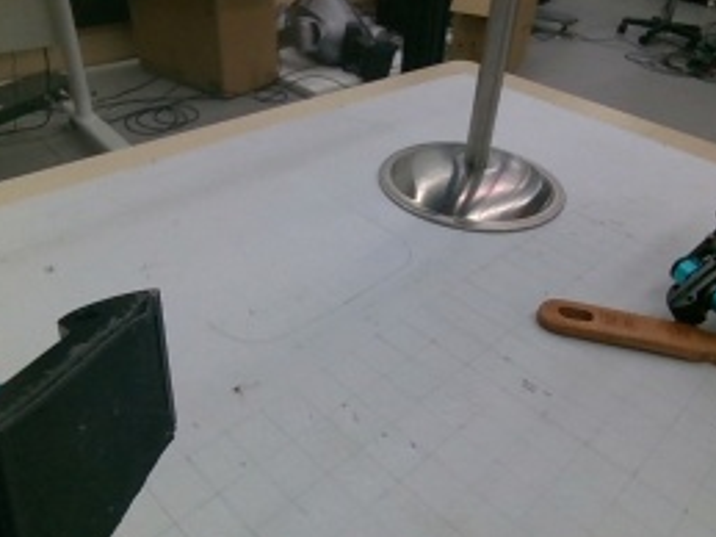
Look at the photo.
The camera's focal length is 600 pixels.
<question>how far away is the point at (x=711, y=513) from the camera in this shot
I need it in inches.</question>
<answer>9.7 inches</answer>
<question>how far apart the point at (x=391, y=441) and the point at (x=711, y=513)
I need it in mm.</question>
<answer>142 millimeters</answer>
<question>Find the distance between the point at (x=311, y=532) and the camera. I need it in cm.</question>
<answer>23.5 centimeters</answer>
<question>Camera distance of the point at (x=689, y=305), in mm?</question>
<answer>328 millimeters</answer>
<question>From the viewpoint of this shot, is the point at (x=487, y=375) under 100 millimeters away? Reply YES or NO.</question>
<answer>NO</answer>
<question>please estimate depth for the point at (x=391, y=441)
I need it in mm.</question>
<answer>272 millimeters</answer>
